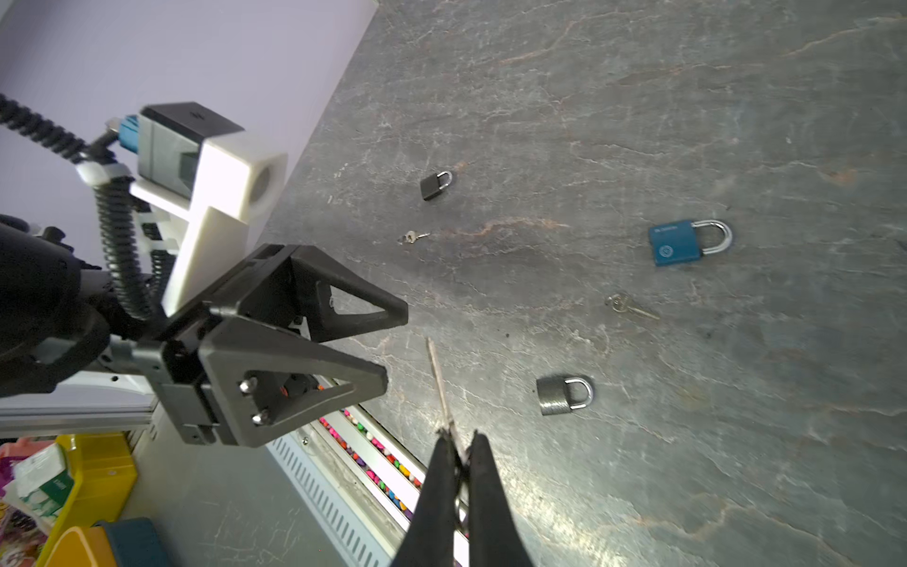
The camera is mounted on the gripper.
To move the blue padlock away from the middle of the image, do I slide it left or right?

Right

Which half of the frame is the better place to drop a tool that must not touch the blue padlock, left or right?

Left

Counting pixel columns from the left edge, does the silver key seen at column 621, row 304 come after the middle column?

Yes

